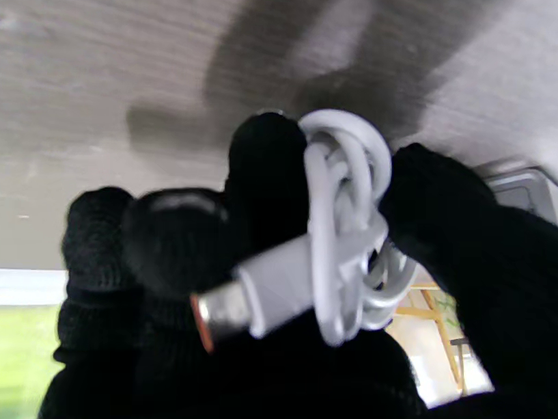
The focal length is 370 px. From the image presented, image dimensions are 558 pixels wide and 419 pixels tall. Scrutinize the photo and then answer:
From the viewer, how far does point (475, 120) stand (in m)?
0.095

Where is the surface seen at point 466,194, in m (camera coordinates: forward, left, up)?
(0.079, -0.038, 0.003)

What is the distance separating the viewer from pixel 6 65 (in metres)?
0.063

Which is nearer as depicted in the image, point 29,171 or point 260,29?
point 260,29

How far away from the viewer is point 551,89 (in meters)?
0.084

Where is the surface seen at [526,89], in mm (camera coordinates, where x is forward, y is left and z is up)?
(83, -52, 26)

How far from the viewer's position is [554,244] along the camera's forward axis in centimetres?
6.5

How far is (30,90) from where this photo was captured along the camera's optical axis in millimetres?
71

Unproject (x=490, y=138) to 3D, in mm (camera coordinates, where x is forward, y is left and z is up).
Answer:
(106, -57, 19)

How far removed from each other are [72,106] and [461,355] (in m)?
0.727

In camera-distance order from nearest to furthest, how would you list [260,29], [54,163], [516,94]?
[260,29] < [516,94] < [54,163]

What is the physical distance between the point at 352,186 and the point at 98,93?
57 mm

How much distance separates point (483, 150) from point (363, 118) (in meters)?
0.050

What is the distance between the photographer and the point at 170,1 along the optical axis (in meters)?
0.053

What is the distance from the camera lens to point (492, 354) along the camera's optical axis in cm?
6.5

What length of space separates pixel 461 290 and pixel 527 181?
7.7 centimetres

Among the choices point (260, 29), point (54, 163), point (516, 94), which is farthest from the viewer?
point (54, 163)

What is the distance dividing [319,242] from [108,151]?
67 mm

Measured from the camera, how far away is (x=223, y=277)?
0.060m

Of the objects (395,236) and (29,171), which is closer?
(395,236)

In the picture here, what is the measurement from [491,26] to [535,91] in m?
0.029

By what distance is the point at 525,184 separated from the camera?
0.424ft
